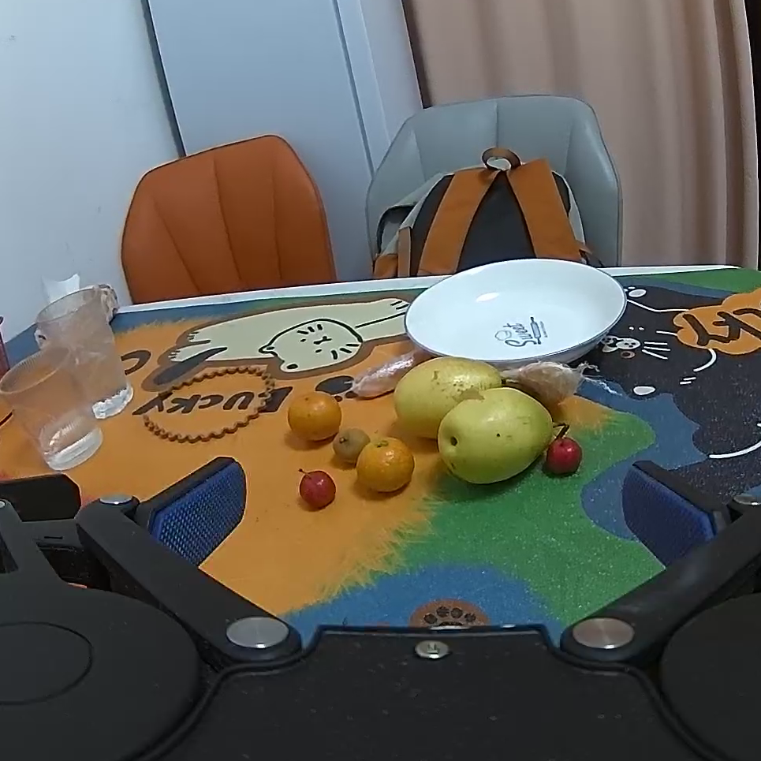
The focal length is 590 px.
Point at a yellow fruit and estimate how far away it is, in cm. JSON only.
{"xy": [386, 464], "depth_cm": 39.3}
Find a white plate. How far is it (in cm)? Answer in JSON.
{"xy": [504, 315], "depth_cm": 59.2}
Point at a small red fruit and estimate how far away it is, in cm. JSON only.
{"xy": [316, 486], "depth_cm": 39.7}
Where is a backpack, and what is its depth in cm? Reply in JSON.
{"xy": [464, 219], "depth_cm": 95.4}
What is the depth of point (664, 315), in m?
0.551
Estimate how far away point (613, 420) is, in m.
0.431
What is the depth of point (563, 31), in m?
1.481
